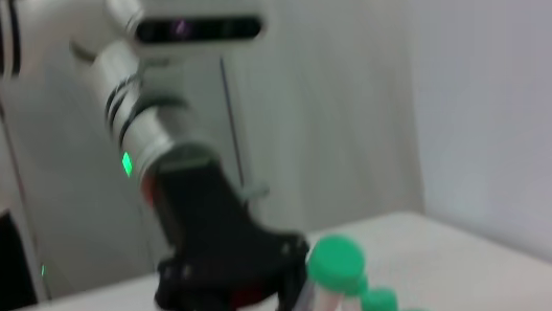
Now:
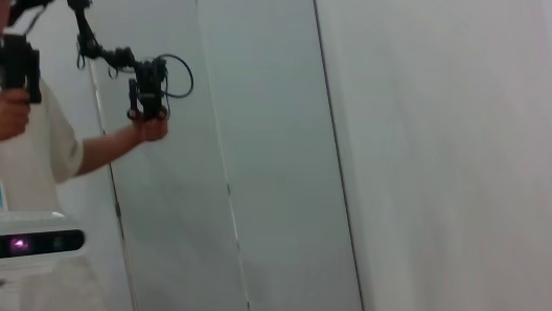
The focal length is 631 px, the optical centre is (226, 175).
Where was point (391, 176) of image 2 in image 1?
[267, 71]
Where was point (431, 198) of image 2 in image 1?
[302, 88]
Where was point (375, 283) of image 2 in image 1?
[255, 172]
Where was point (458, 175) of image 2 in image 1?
[325, 65]
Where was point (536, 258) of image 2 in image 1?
[388, 131]
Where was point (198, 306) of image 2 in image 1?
[90, 205]
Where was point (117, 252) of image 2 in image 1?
[4, 157]
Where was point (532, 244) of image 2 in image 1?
[384, 120]
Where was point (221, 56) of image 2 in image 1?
out of view
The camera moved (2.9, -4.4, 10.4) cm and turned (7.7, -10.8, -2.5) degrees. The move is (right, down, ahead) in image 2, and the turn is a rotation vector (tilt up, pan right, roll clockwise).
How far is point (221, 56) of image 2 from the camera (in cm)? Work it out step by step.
Same point in image 1: out of view, so can't triangulate
Depth by eye ≈ 211.2 cm
